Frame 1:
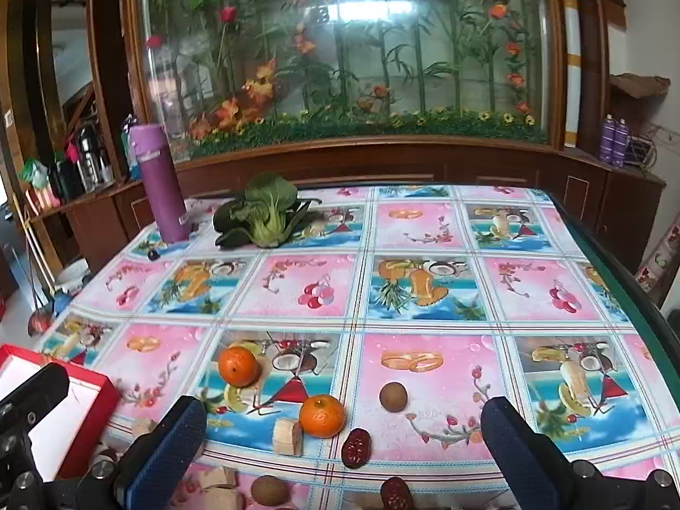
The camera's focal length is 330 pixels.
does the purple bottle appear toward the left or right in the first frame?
left
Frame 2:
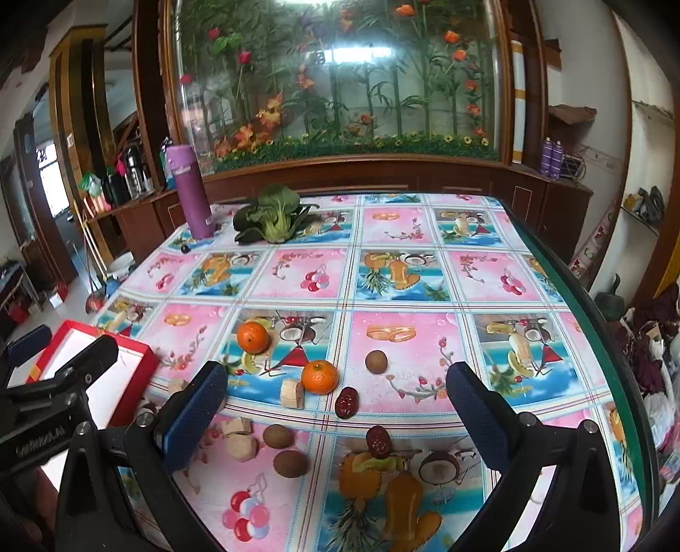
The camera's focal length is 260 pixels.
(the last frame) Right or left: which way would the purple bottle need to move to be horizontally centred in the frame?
right
